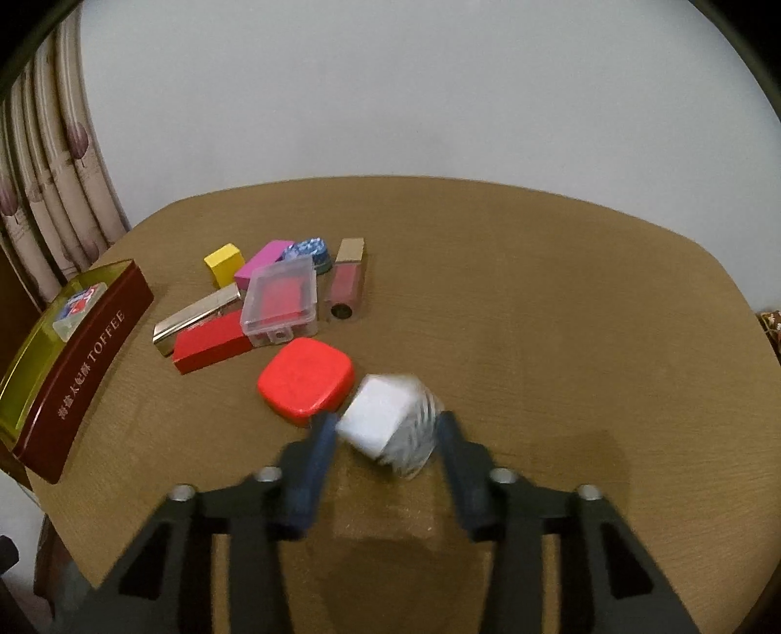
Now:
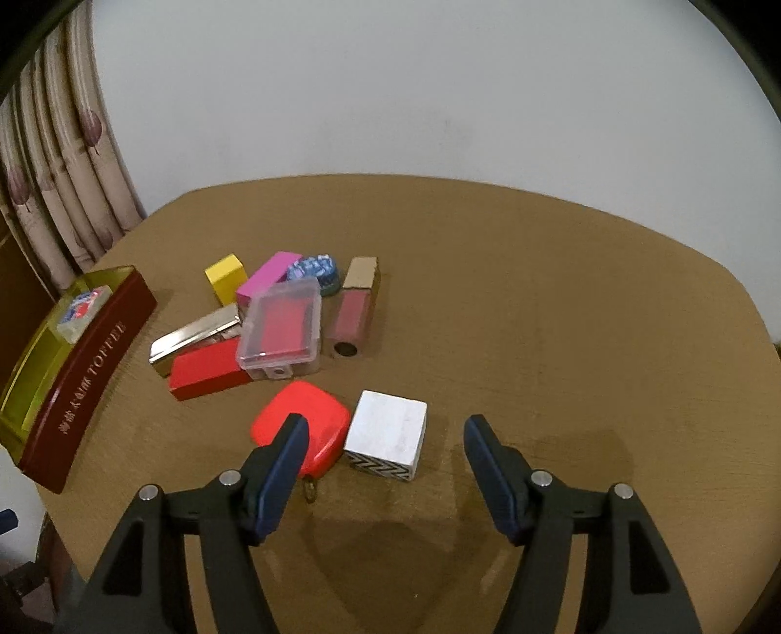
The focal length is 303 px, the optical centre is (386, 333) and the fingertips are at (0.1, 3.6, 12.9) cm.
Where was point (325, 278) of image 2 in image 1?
[318, 256]
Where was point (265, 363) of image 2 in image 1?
[267, 327]
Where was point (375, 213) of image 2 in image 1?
[359, 208]
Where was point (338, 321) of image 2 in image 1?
[333, 287]
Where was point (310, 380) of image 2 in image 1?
[310, 337]
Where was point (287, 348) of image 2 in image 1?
[288, 311]
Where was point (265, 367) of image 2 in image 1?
[267, 331]
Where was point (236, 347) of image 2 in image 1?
[238, 317]
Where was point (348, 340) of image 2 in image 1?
[344, 301]
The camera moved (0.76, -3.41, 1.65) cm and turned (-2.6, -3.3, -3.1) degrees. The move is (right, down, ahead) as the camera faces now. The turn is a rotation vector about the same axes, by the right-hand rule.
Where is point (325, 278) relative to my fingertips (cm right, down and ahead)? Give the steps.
Match in image 1: (318, 256)
Lens distortion: small
Corrected for the turn = (318, 256) rotated by (2.6, 3.3, 3.1) degrees = (340, 239)
Parallax in y = 239 - 278 = -39 px
Pixels from centre = 239 - 333 = -94 px
Depth = (focal length · move down - pixels from centre · move ahead) / parallax = (303 · (-3.41) - (-94) · 1.65) / (-39) = (-1033.23 - (-155.1)) / (-39) = -878.13 / (-39) = 22.5 cm
Right of the camera ≈ -4.6 cm
Down from the camera ≈ -4.2 cm
Offset = (right, down, depth) - fingertips = (-4.6, -4.2, 22.5) - (0.1, 3.6, 12.9) = (-4.7, -7.8, 9.6) cm
Between the fingers? no
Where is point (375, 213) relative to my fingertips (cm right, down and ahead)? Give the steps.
Match in image 1: (359, 208)
Lens distortion: too large to triangulate
Depth by eye ≈ 32.1 cm
Right of the camera ≈ -1.3 cm
Down from the camera ≈ -13.5 cm
Offset = (right, down, depth) - fingertips = (-1.3, -13.5, 32.1) - (0.1, 3.6, 12.9) = (-1.4, -17.1, 19.2) cm
Between the fingers? no
